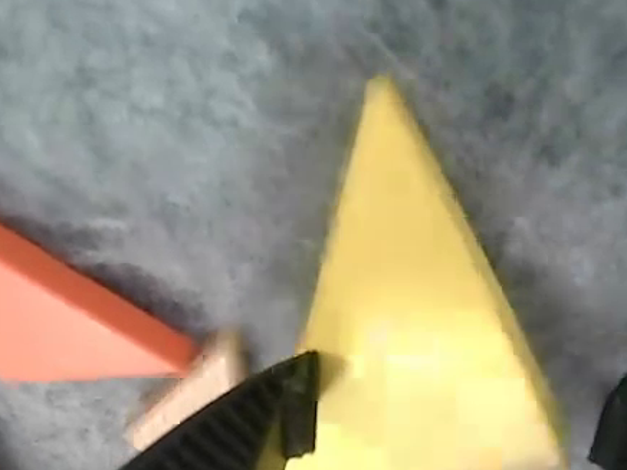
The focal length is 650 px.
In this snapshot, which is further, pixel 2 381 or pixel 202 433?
pixel 2 381

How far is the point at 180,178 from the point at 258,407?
3.9cm

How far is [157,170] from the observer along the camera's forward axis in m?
0.106

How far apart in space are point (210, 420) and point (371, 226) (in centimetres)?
3.9

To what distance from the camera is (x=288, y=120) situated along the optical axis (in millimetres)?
100

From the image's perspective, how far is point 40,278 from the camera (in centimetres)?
11.2

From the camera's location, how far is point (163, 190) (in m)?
0.108

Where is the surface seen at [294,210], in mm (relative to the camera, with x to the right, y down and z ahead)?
(-3, -4, 107)

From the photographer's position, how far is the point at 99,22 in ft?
0.314

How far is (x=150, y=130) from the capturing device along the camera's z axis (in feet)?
0.337

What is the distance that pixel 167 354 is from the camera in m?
0.118

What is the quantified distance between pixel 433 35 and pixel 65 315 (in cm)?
7.6

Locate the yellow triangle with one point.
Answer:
(420, 335)

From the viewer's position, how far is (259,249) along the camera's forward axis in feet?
0.365

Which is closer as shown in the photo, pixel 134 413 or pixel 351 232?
pixel 351 232

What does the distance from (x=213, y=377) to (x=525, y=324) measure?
58mm

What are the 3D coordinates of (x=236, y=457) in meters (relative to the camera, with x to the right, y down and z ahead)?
(-0.011, 0.032, 0.095)
